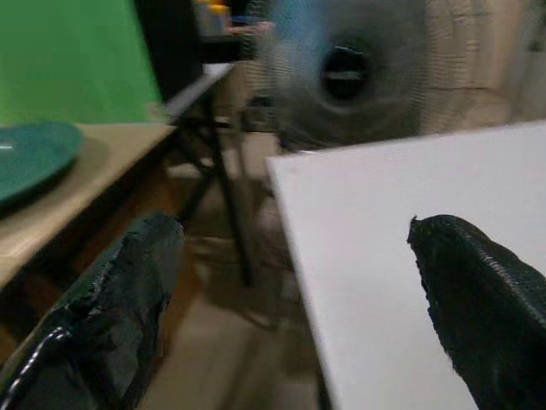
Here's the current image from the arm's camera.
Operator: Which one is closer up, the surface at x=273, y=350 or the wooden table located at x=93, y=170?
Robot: The wooden table located at x=93, y=170 is the nearer one.
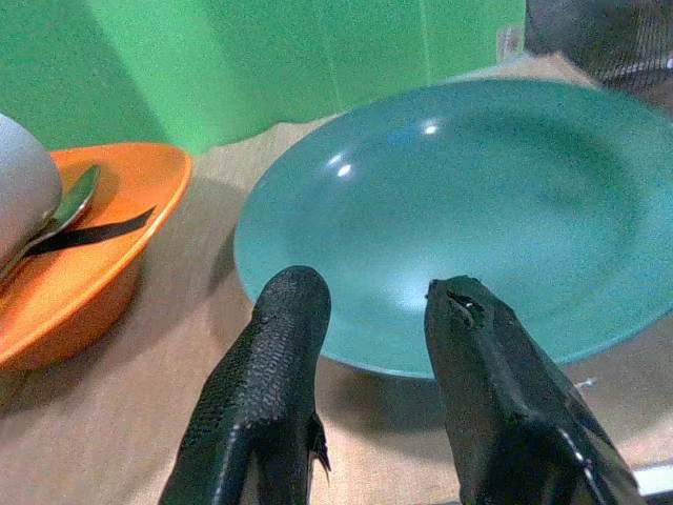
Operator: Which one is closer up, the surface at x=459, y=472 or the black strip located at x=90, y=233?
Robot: The surface at x=459, y=472 is the nearer one.
